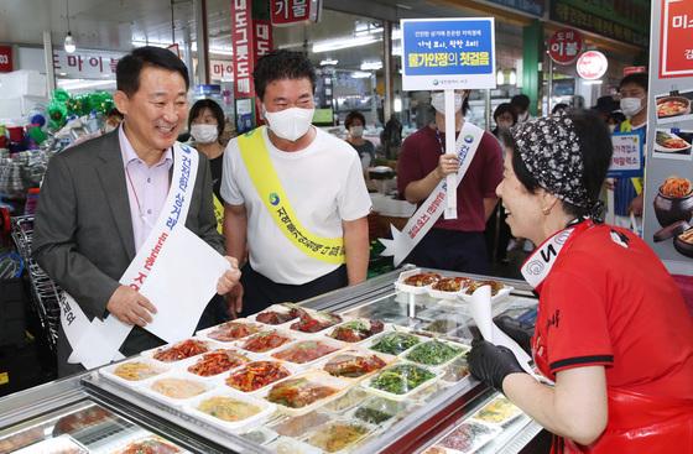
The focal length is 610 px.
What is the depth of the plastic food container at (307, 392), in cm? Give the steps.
Endpoints: (278, 409), (348, 382)
Physical size: about 20.7 cm
Apparent size = sqrt((348 - 278)^2 + (409 - 382)^2) = 75 px
Depth = focal length * physical size / apparent size = 610 * 20.7 / 75 = 168.4 cm
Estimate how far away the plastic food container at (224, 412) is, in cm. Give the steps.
Endpoints: (184, 406), (276, 409)
Physical size: about 23.0 cm
Apparent size = sqrt((276 - 184)^2 + (409 - 406)^2) = 92 px
Depth = focal length * physical size / apparent size = 610 * 23.0 / 92 = 152.5 cm
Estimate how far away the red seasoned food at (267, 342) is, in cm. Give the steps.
Endpoints: (243, 348), (286, 334)
Physical size: about 15.2 cm
Apparent size = sqrt((286 - 243)^2 + (348 - 334)^2) = 45 px
Depth = focal length * physical size / apparent size = 610 * 15.2 / 45 = 206.0 cm
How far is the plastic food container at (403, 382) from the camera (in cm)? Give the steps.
Endpoints: (361, 385), (436, 375)
Physical size: about 21.1 cm
Apparent size = sqrt((436 - 361)^2 + (385 - 375)^2) = 76 px
Depth = focal length * physical size / apparent size = 610 * 21.1 / 76 = 169.4 cm
